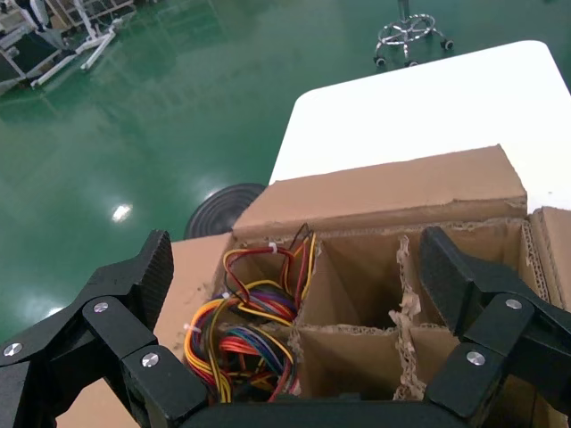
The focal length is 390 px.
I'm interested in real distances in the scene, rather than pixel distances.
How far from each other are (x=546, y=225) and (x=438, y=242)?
168 millimetres

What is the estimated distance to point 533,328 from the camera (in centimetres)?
10.4

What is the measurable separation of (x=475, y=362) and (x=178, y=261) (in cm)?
34.4

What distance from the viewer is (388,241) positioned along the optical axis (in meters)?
0.334

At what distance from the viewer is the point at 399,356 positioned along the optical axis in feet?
0.901

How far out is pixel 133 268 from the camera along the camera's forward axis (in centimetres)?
12.5

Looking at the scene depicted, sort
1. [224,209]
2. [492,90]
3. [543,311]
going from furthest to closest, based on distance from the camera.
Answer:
[224,209]
[492,90]
[543,311]

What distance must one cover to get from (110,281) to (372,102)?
895mm

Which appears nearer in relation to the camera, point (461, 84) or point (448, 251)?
point (448, 251)

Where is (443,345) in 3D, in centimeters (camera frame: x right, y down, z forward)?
(10.7, 9.0, 26.6)

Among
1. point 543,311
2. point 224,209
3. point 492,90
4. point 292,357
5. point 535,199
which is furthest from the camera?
point 224,209

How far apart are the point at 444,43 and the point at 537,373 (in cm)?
231.1

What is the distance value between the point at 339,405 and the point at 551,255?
23.5 cm

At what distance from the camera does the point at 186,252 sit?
397 mm

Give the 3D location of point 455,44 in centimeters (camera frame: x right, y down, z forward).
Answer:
(89.5, -89.8, 208.6)

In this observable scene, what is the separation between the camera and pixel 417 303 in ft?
0.934

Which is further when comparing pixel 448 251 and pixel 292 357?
pixel 292 357

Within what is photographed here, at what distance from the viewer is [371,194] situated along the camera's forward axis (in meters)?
0.354

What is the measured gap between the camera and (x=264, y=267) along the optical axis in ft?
1.252

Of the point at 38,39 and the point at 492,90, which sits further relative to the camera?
the point at 38,39

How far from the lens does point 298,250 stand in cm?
36.1

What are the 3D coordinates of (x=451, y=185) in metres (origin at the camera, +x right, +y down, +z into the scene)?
(0.135, -0.023, 0.323)

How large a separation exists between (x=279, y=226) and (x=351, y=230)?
68mm
